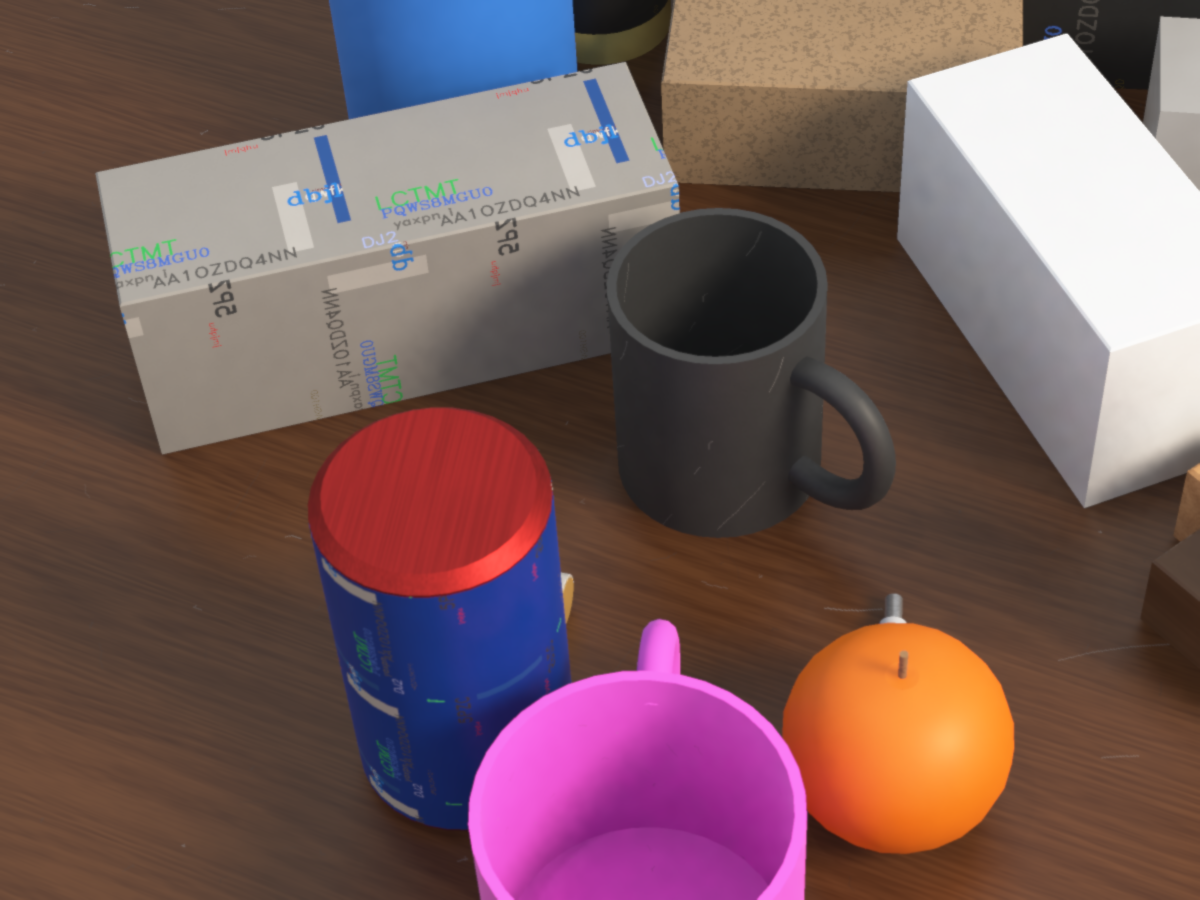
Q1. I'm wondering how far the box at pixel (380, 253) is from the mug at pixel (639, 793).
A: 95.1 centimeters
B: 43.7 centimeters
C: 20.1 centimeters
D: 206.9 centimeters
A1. C

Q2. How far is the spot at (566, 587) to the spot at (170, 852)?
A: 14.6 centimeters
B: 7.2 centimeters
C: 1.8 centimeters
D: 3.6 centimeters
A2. A

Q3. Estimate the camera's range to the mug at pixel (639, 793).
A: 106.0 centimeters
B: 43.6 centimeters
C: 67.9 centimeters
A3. C

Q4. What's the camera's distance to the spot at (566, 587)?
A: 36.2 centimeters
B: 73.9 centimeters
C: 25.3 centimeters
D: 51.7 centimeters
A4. B

